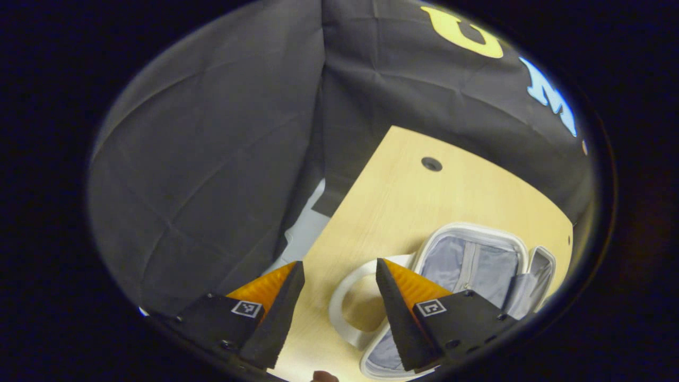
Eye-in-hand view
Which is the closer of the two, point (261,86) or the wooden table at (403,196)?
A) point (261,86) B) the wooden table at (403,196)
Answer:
B
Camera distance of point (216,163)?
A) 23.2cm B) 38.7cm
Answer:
B
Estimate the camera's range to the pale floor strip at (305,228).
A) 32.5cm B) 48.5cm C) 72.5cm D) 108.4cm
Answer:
D
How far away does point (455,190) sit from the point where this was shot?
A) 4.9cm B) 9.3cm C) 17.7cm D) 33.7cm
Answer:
D
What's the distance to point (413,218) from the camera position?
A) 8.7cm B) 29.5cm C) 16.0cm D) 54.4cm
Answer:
B
